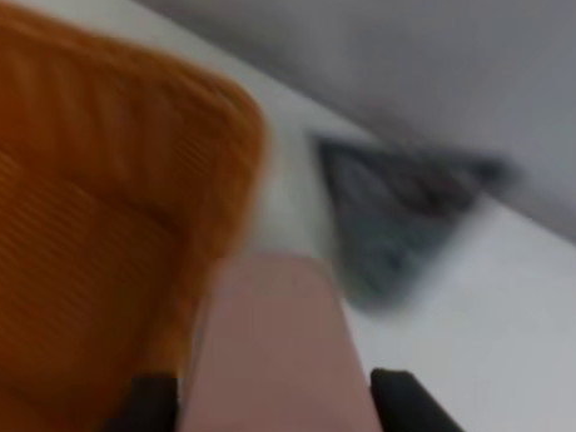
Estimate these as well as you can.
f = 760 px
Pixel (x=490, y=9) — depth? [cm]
35.5 cm
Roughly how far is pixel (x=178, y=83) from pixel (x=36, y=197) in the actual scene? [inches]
4.9 in
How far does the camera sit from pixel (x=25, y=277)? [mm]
384 mm
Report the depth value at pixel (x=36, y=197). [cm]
40.4 cm
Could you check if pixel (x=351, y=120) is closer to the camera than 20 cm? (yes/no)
No
